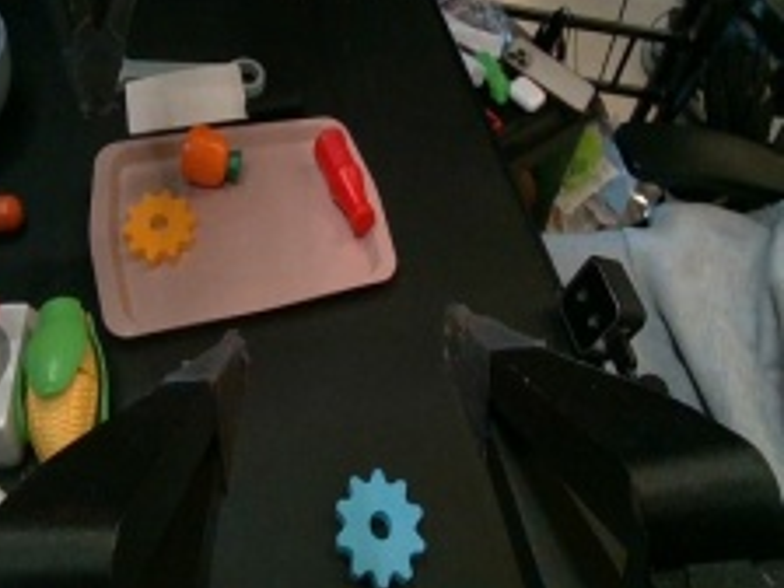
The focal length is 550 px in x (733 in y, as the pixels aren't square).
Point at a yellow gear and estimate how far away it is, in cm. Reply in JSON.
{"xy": [162, 225], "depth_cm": 43.4}
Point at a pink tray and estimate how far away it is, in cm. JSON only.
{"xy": [267, 281], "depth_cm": 42.1}
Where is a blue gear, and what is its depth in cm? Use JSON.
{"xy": [383, 533], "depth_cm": 33.0}
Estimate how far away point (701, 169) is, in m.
0.748
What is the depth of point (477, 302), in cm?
44.3
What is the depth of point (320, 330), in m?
0.406
